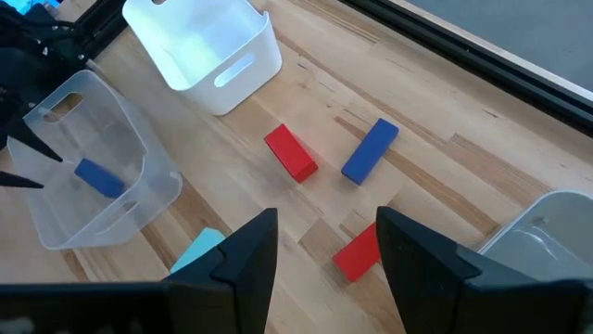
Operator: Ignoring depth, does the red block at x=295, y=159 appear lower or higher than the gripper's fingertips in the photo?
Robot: Higher
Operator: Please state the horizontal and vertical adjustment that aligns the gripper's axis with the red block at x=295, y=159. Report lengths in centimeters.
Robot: 1.9 centimetres left, 5.1 centimetres down
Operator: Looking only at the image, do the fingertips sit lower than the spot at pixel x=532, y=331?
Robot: No
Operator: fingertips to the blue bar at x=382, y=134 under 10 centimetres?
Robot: No
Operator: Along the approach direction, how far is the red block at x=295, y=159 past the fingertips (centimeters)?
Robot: Around 21.6 centimetres
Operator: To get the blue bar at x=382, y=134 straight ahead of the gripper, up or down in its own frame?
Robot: Down
